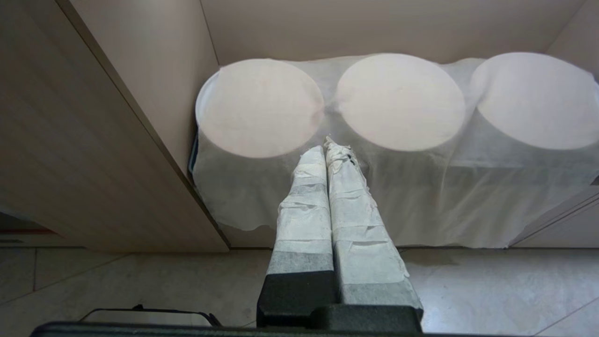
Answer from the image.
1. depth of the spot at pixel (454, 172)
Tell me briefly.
Maybe 0.532 metres.
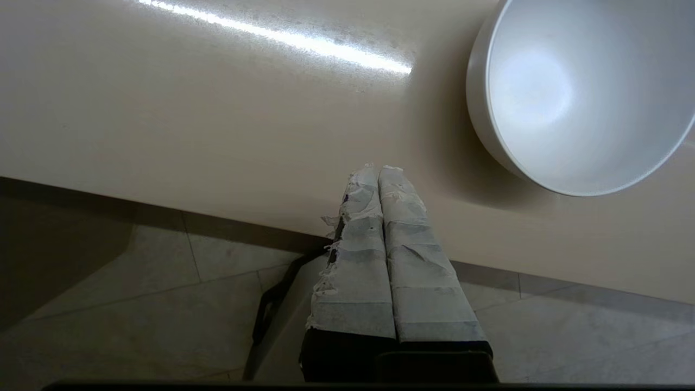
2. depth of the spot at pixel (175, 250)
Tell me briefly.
Maybe 1.114 metres.
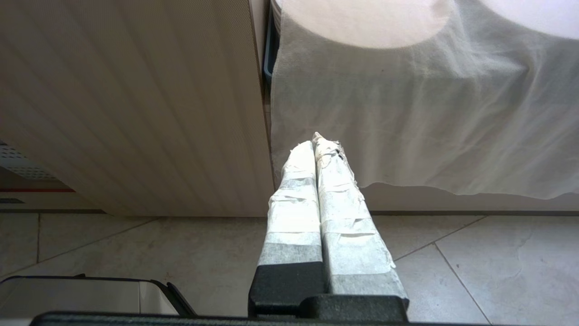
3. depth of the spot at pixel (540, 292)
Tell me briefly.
Maybe 0.624 metres.
